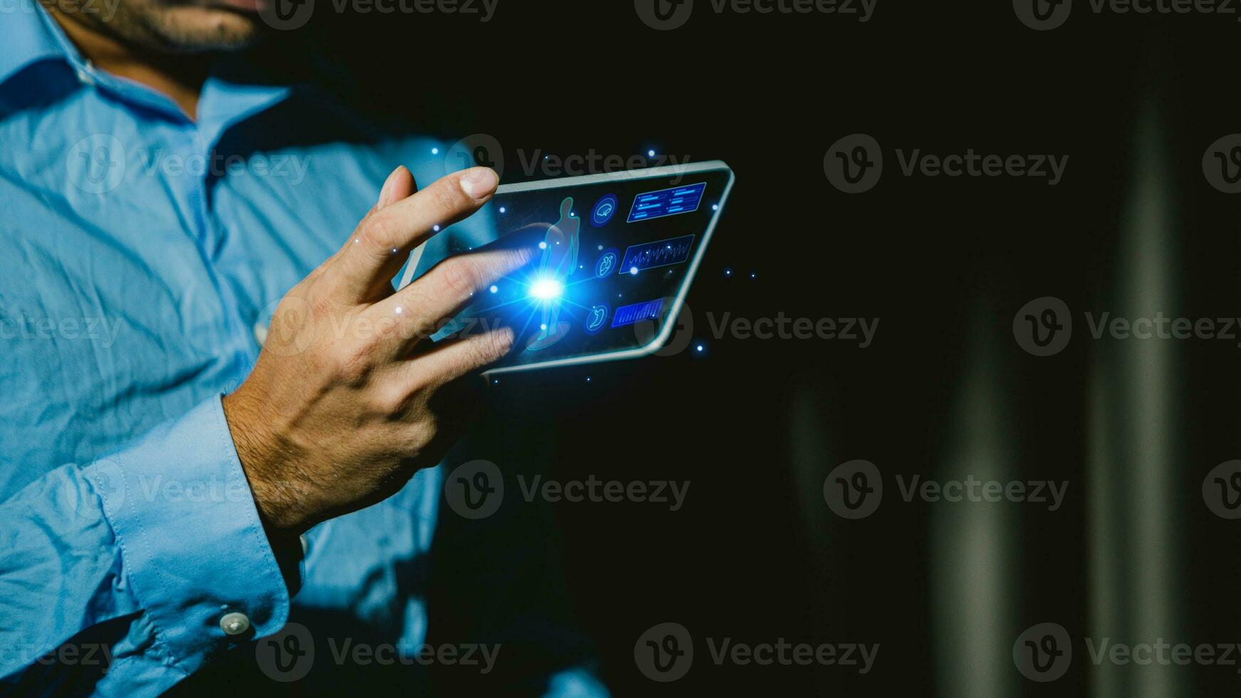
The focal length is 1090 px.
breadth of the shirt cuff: 57 mm
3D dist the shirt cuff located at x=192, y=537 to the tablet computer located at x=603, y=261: 207 mm
